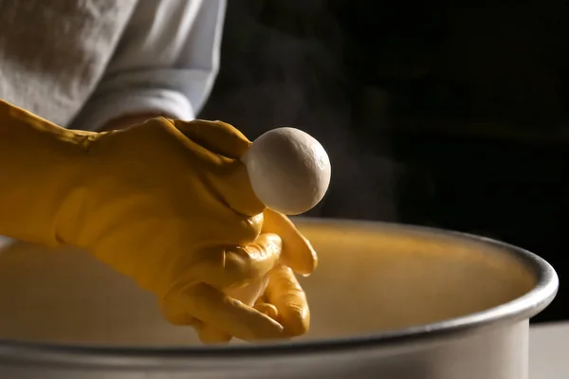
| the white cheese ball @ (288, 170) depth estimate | 0.625m |
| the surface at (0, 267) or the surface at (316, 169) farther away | the surface at (0, 267) |
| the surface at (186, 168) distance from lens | 0.663m |
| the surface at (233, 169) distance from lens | 0.667m |
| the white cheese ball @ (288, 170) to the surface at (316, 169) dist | 0.018m |
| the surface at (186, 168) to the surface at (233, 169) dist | 0.028m |
